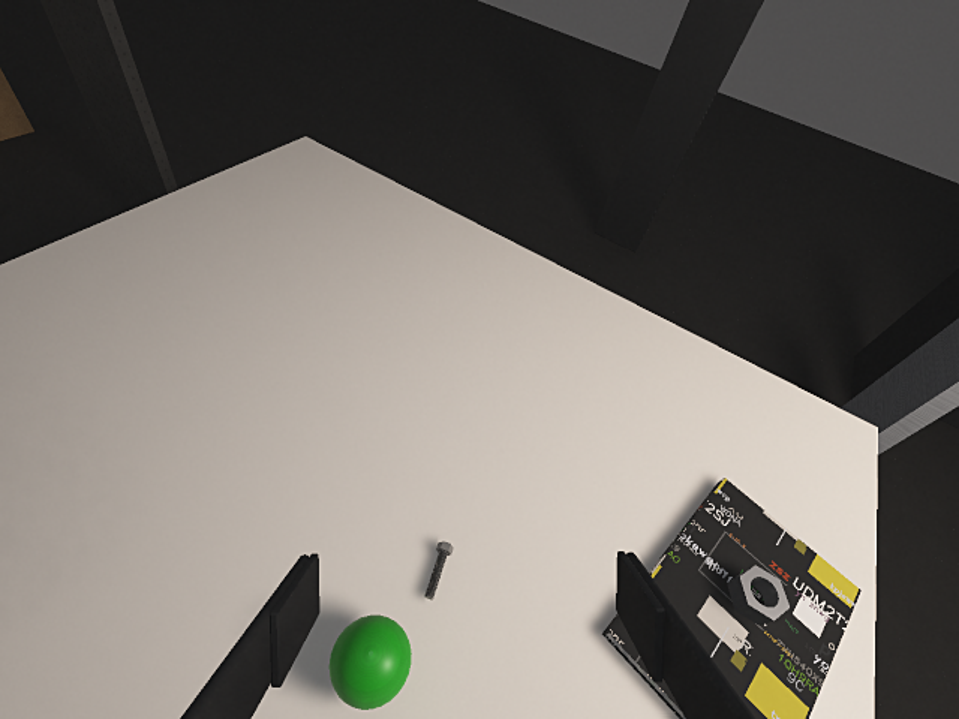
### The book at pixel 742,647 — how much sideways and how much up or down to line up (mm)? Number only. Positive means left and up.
-228, -190

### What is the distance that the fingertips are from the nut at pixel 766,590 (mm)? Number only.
408

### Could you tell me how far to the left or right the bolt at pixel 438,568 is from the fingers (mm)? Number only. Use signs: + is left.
+26

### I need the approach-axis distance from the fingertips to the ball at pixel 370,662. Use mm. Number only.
164

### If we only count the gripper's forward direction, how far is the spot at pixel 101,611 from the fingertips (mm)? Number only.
209

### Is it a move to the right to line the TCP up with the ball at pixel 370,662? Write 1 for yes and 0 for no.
0

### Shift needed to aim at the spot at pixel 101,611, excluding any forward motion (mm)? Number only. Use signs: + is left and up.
+272, -133

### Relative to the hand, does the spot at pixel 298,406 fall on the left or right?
left

